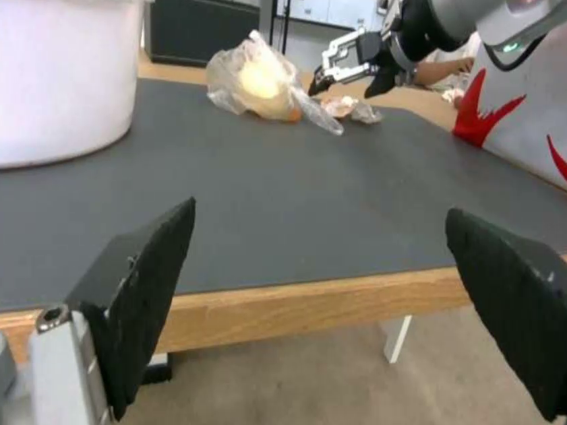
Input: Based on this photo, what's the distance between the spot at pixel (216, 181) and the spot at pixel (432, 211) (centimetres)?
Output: Approximately 18.5 cm.
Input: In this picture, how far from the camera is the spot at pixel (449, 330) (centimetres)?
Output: Approximately 145.0 cm.
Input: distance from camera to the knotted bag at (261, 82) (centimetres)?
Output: Approximately 39.4 cm.
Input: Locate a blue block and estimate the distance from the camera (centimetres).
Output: The camera can't see the blue block from here.
